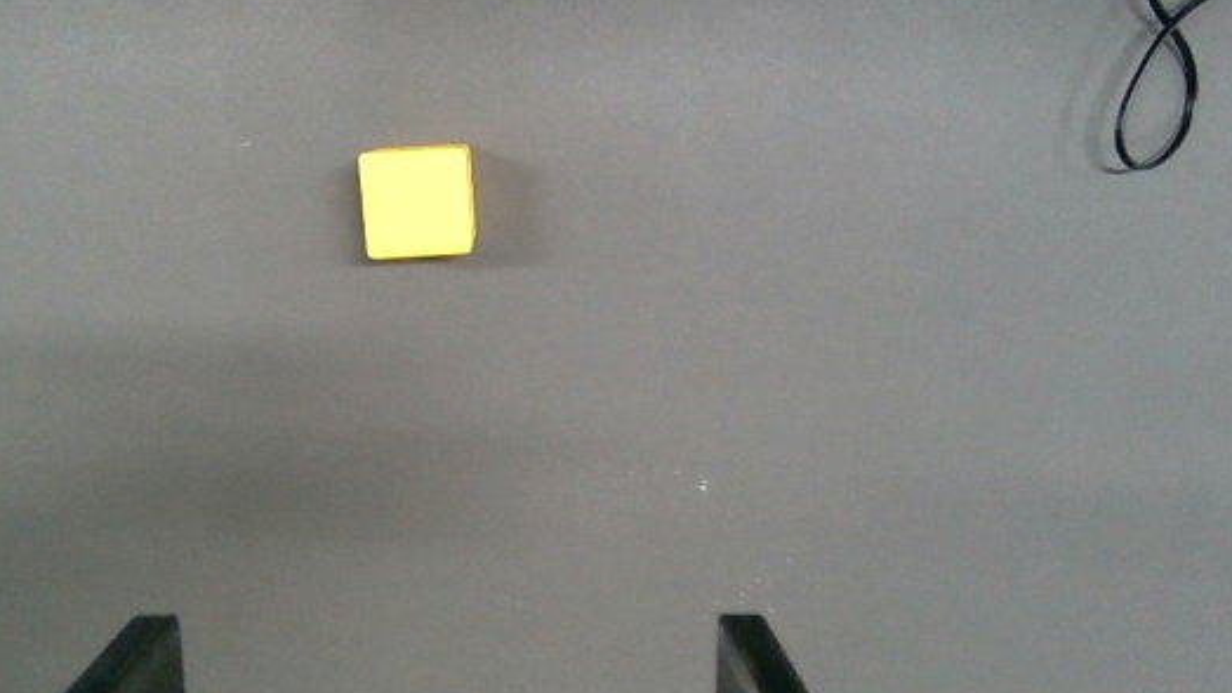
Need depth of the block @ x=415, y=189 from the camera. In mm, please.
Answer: 428
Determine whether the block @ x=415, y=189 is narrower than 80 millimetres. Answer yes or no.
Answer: Yes.
